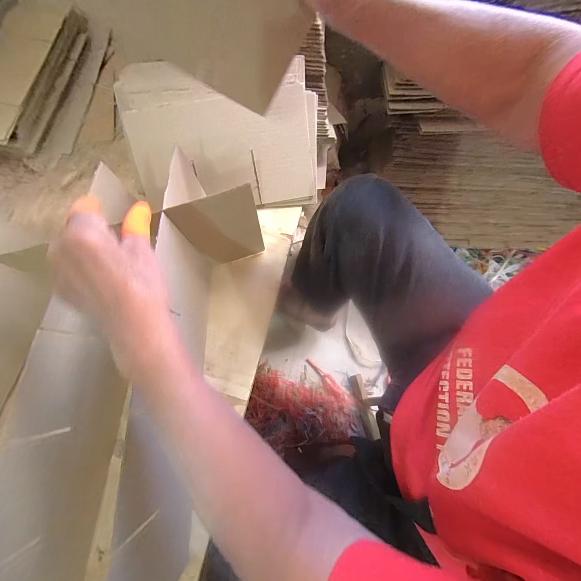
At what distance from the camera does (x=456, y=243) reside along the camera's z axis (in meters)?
0.929

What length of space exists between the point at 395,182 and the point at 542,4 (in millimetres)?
415

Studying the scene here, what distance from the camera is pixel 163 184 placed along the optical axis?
53.8 centimetres

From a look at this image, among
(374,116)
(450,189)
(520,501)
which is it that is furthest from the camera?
(374,116)

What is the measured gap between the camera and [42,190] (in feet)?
1.951

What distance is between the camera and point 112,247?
202mm

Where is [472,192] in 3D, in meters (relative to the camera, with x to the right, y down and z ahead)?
(0.556, -0.300, 0.807)

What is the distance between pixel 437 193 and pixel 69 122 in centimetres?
102.0

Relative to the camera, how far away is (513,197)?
802 mm

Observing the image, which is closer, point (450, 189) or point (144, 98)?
point (144, 98)

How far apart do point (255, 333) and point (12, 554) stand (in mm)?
384

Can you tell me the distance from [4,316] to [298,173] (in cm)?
57.4

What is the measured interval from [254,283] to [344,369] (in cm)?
48.3

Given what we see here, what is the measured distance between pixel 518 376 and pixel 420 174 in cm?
76.3

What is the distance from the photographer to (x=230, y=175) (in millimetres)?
538

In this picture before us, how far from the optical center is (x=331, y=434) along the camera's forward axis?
746mm

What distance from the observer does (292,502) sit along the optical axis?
222 mm

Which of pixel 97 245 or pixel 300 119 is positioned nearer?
pixel 97 245

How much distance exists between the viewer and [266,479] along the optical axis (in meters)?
0.225

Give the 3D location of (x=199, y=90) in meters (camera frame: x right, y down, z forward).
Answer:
(-0.170, -0.374, 0.494)

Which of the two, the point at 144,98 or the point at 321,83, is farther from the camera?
the point at 321,83

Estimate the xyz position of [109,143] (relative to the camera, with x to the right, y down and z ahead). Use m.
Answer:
(-0.429, -0.350, 0.628)

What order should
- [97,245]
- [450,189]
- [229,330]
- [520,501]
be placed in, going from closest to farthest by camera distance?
[520,501] → [97,245] → [229,330] → [450,189]
